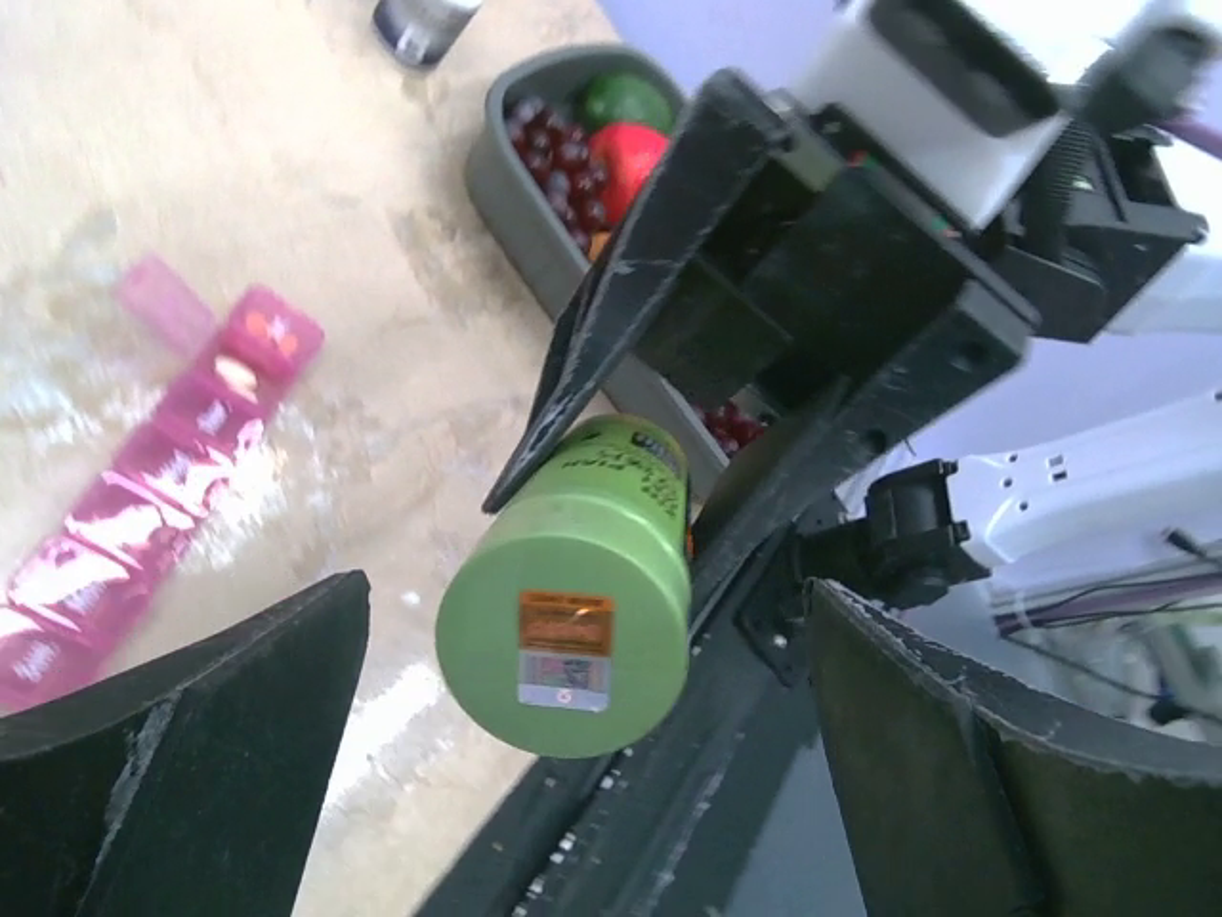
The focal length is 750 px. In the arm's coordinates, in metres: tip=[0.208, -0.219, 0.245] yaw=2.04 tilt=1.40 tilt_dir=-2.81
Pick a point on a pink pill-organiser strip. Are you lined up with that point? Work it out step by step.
Pink pill-organiser strip: pixel (83, 591)
Where the gripper would land if lowered straight down: (582, 587)
Gap right in the picture: about -0.074 m
Gap up in the picture: about 0.039 m
Picture right, in the arm's axes = (cos(yaw), sin(yaw)) = (cos(2.04), sin(2.04)) = (-0.452, 0.892)
Picture up, in the arm's axes = (-sin(yaw), cos(yaw)) = (-0.892, -0.452)
Move = gap right * picture right + gap up * picture up = -0.074 * (-0.452, 0.892) + 0.039 * (-0.892, -0.452) = (-0.001, -0.084) m
New position = tip + move = (0.208, -0.219) + (-0.001, -0.084) = (0.207, -0.303) m
Length of the move = sqrt((-0.001)^2 + (-0.084)^2) = 0.084 m
Lined up (within 0.02 m)? 0.084 >= 0.02, so no
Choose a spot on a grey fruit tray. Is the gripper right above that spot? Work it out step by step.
Grey fruit tray: pixel (516, 211)
Where the gripper would land if lowered straight down: (582, 587)
Gap right in the picture: about 0.074 m (as if seen from straight overhead; perspective puts the point's pixel left of the landing spot)
Gap up in the picture: about 0.316 m
Picture right, in the arm's axes = (cos(yaw), sin(yaw)) = (cos(2.04), sin(2.04)) = (-0.452, 0.892)
Picture up, in the arm's axes = (-sin(yaw), cos(yaw)) = (-0.892, -0.452)
Move = gap right * picture right + gap up * picture up = 0.074 * (-0.452, 0.892) + 0.316 * (-0.892, -0.452) = (-0.315, -0.077) m
New position = tip + move = (0.208, -0.219) + (-0.315, -0.077) = (-0.107, -0.296) m
Length of the move = sqrt((-0.315)^2 + (-0.077)^2) = 0.324 m
Lined up (within 0.02 m)? 0.324 >= 0.02, so no
